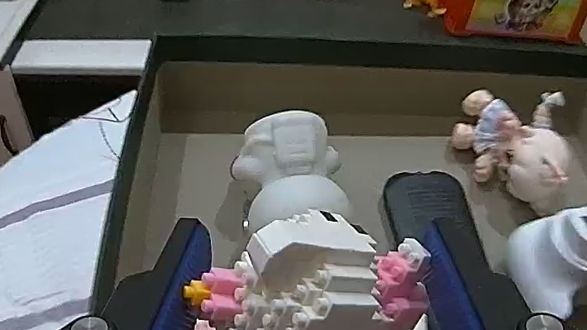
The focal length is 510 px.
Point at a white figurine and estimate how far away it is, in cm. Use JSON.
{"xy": [288, 154], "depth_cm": 22.1}
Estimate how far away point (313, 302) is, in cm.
9.7
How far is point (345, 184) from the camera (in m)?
0.274
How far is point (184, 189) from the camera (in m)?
0.260
